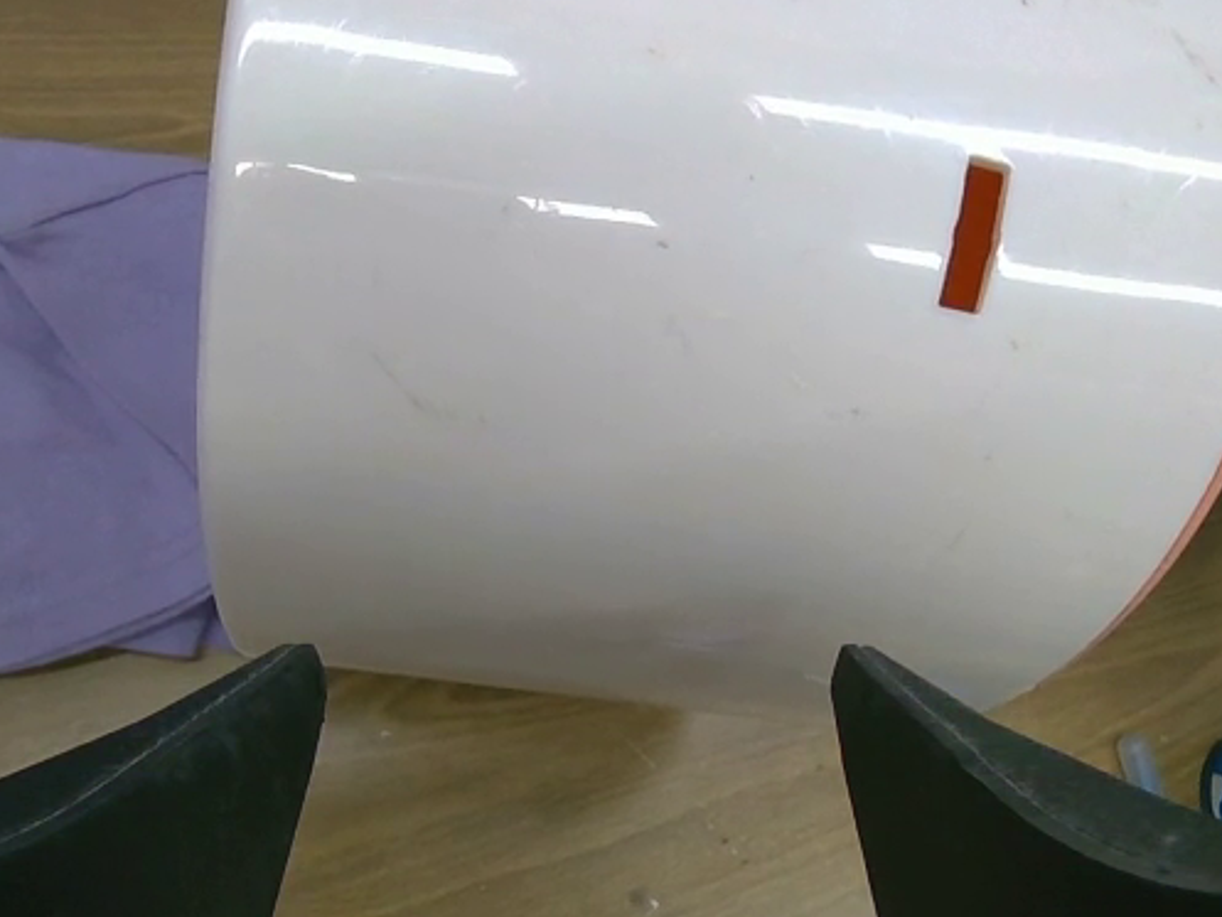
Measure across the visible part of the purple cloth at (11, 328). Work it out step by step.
Actual size: about 16.9 cm
Edges: (5, 140), (22, 664)
Size in the image = sqrt((22 - 5)^2 + (664 - 140)^2) = 524 px
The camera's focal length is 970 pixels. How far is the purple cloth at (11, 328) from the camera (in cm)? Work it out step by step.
Distance = focal length * actual size / size in the image = 970 * 16.9 / 524 = 31.3 cm
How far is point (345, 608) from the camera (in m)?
0.180
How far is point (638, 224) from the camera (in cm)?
13.6
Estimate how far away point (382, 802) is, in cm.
32.8
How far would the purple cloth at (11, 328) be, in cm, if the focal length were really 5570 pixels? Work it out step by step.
Distance = focal length * actual size / size in the image = 5570 * 16.9 / 524 = 179.6 cm
